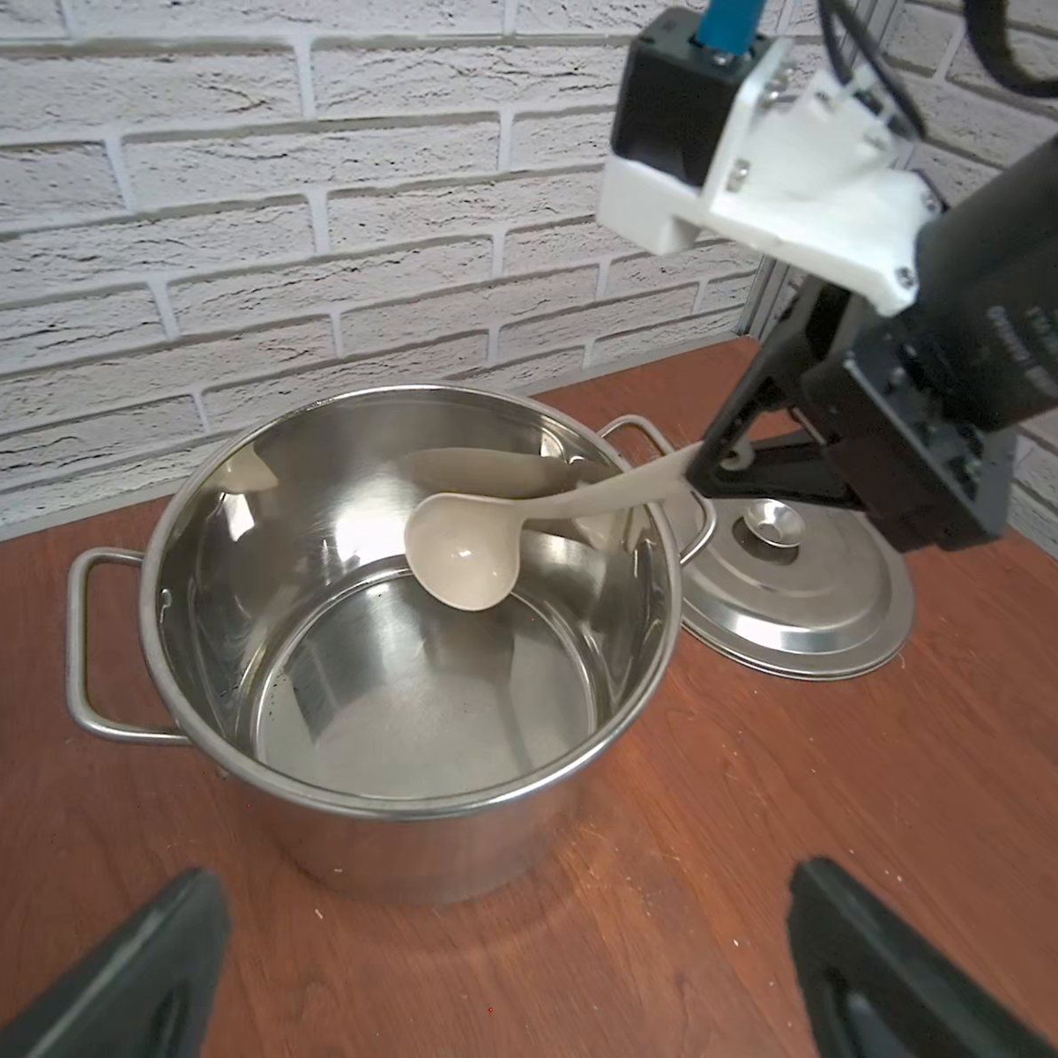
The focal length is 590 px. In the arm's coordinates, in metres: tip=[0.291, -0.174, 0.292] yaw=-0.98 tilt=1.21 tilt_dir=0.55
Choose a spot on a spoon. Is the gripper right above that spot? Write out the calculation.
Spoon: at (462, 559)
Where the gripper would land: (453, 1047)
Error right in the image ≈ -0.011 m
Error up in the image ≈ 0.252 m
Image right, in the arm's axes = (cos(yaw), sin(yaw)) = (cos(-0.98), sin(-0.98)) = (0.557, -0.830)
Image up, in the arm's axes = (-sin(yaw), cos(yaw)) = (0.830, 0.557)
Move = error right * image right + error up * image up = -0.011 * (0.557, -0.830) + 0.252 * (0.830, 0.557) = (0.203, 0.149) m
New position = tip + move = (0.291, -0.174) + (0.203, 0.149) = (0.494, -0.025) m
Length of the move = sqrt(0.203^2 + 0.149^2) = 0.252 m
Lined up (within 0.02 m)? 0.252 >= 0.02, so no
